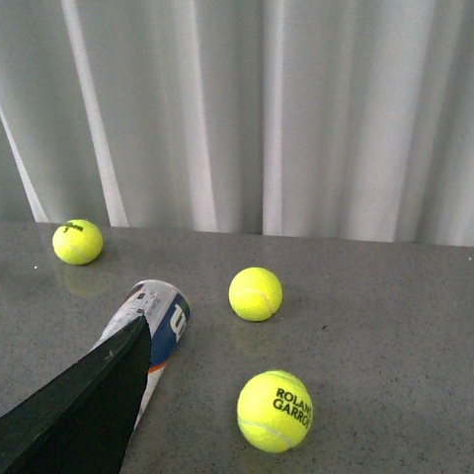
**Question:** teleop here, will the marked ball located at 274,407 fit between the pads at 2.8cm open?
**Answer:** No

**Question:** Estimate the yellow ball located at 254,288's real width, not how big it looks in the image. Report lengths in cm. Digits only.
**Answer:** 6.5

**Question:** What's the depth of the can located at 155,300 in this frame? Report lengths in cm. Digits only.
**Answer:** 42.6

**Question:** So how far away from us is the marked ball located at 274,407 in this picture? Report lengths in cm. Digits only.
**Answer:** 33.0

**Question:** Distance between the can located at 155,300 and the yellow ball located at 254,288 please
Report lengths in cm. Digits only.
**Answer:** 11.7

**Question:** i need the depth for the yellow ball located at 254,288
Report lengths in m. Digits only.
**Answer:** 0.479

